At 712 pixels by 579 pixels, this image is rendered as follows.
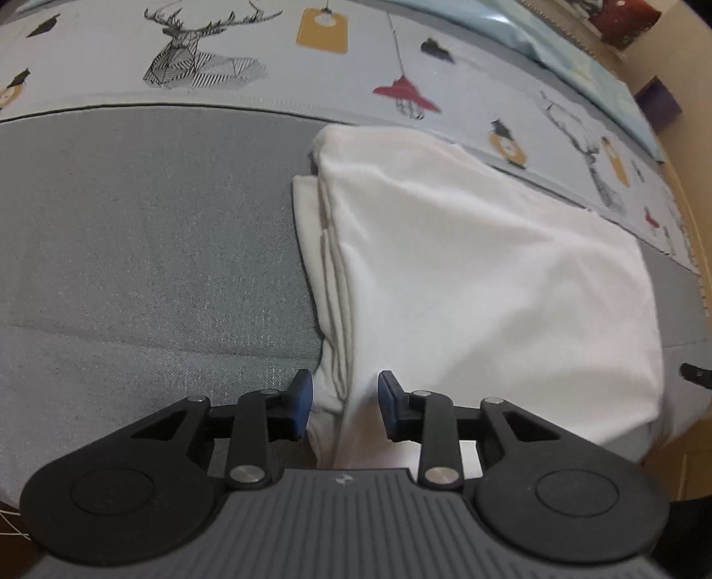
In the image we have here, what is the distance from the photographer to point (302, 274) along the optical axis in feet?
0.728

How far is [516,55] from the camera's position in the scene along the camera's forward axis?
0.485 meters

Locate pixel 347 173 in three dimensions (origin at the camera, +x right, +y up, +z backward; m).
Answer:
(0.000, 0.082, -0.206)

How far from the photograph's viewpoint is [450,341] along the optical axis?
7.63 inches

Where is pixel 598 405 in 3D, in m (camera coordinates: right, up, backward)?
(0.215, -0.091, -0.214)

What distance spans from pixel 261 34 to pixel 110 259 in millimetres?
304

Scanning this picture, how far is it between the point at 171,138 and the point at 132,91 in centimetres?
8.9

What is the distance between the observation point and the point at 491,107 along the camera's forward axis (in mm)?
366

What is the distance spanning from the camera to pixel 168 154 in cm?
21.5

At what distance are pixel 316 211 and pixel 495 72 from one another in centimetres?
46.0

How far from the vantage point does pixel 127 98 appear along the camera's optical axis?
21.6 centimetres

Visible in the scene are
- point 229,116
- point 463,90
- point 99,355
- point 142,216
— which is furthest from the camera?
point 463,90

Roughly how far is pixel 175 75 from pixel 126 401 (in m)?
0.292

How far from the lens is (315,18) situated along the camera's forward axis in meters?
0.322

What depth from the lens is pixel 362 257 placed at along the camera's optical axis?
0.192 m

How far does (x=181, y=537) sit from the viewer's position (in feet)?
0.131

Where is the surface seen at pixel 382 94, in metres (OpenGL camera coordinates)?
(0.038, 0.217, -0.302)

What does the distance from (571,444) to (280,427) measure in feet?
0.272

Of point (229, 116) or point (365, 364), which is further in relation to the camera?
point (229, 116)

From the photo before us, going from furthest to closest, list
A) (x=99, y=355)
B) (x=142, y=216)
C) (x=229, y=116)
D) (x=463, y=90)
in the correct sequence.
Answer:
(x=463, y=90)
(x=229, y=116)
(x=142, y=216)
(x=99, y=355)

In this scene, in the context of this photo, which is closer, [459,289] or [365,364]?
[365,364]

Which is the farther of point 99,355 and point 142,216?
point 142,216
